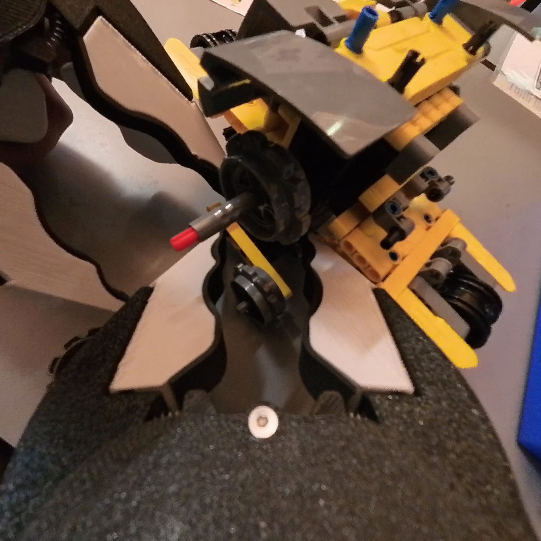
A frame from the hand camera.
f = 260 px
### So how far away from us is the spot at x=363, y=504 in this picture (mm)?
about 44 millimetres

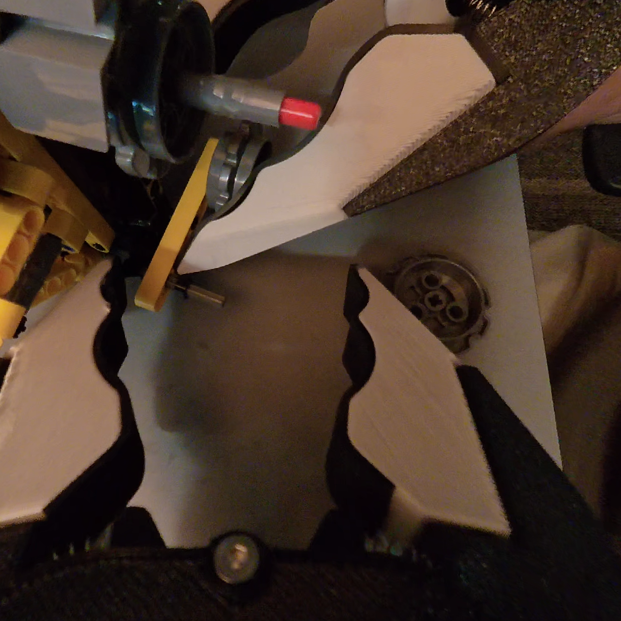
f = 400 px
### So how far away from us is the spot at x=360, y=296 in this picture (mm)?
about 126 millimetres

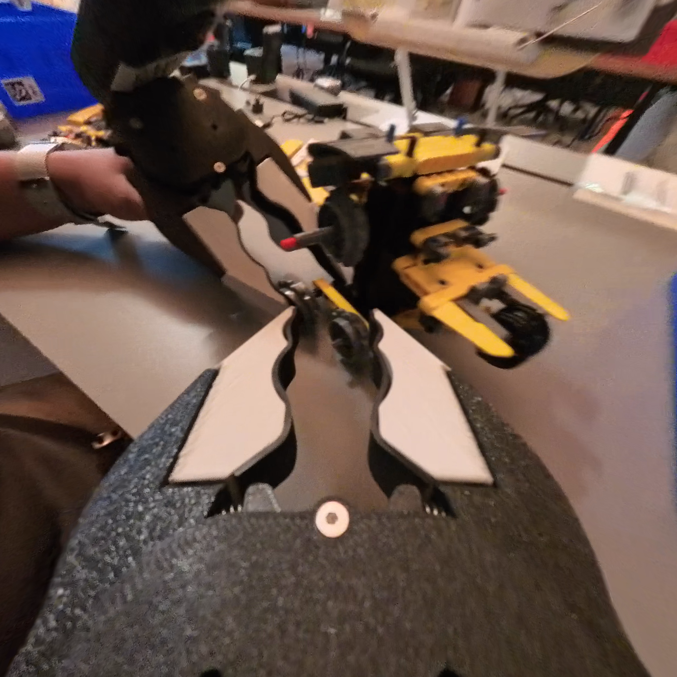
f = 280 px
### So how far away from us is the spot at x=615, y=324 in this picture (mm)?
about 249 millimetres

